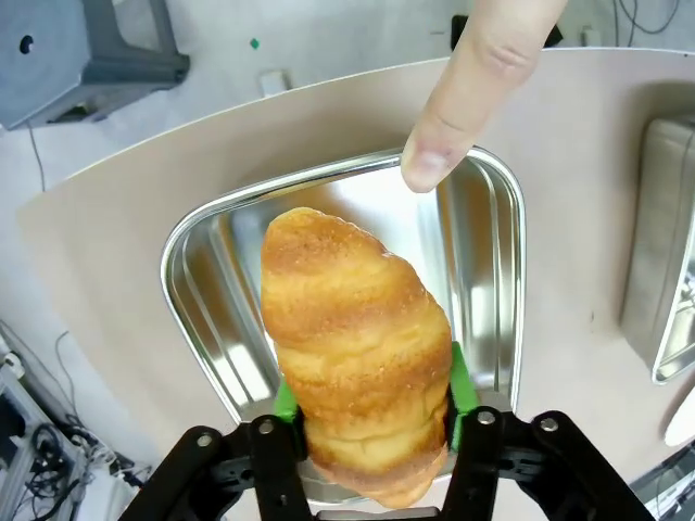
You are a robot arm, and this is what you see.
1. Estimate the golden-brown ridged croissant seen at <352, 342>'s real width, not how big it looks in the image. [metres]
It measures about 0.052 m.
2. Checking: how far is the golden-brown ridged croissant seen at <352, 342> from my camera right now in metres?
Estimated at 0.104 m.
